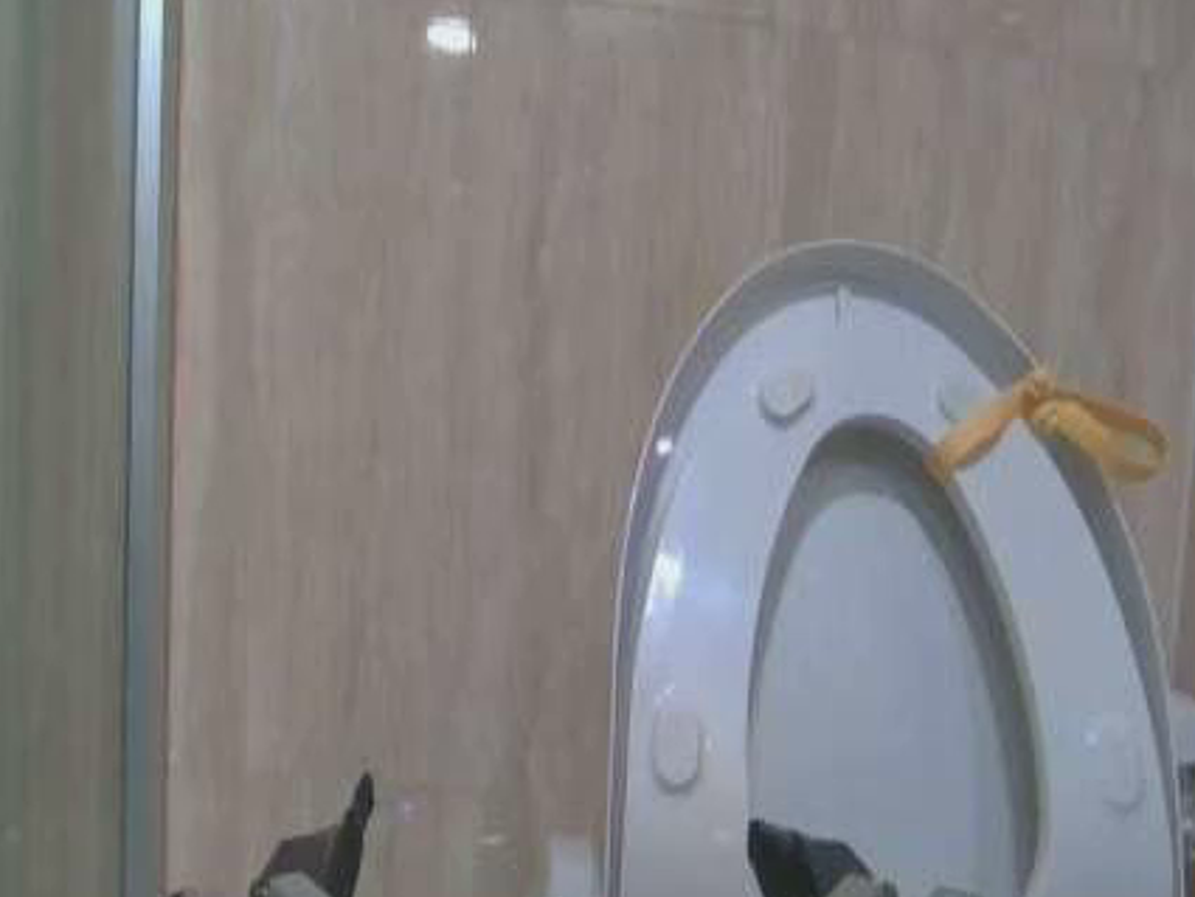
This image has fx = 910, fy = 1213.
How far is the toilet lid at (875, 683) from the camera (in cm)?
62.8
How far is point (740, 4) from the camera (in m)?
0.914
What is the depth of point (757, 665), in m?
0.649
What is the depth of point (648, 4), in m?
0.908
